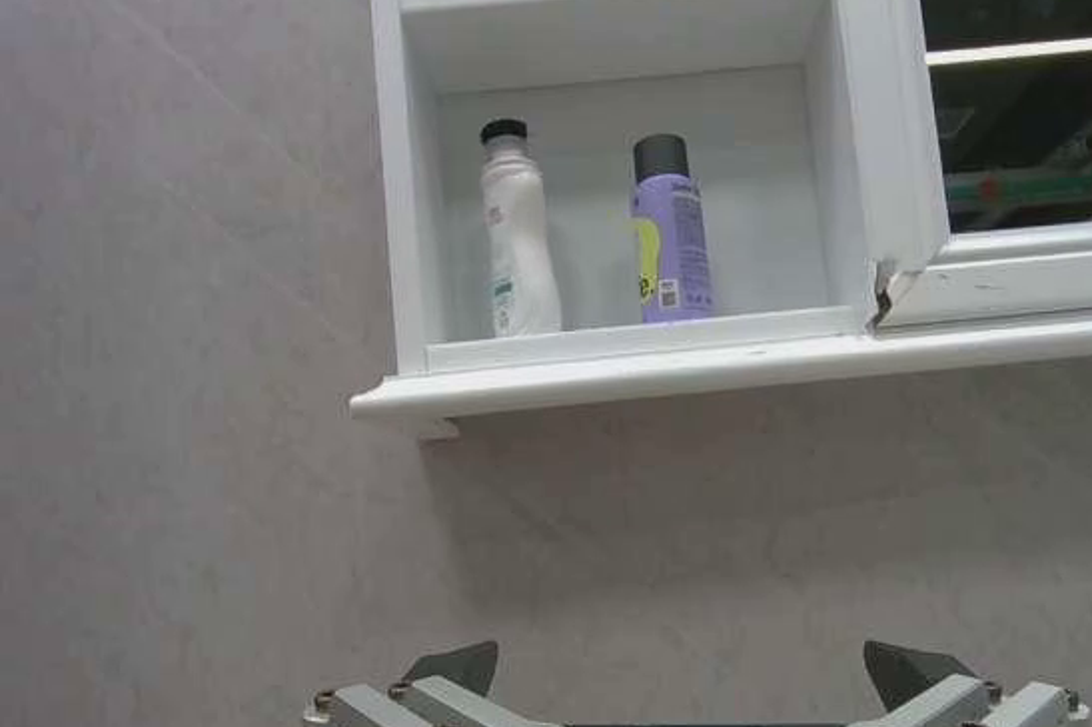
Before I go further, how long is the purple shampoo?
[A] 5.4 cm [B] 8.0 cm [C] 17.8 cm [D] 11.9 cm
D
To grasp the purple shampoo, what opening width is needed?
[A] 17.6 cm [B] 4.2 cm [C] 10.9 cm [D] 6.7 cm
B
Estimate the camera's range to the purple shampoo.
[A] 17.7 cm [B] 47.4 cm [C] 29.0 cm
B
Depth of the wall cabinet from the viewer?
[A] 21.2 cm [B] 10.3 cm [C] 43.5 cm
C
How far is it from the purple shampoo over to the wall cabinet?
[A] 10.6 cm [B] 45.1 cm [C] 21.9 cm
A
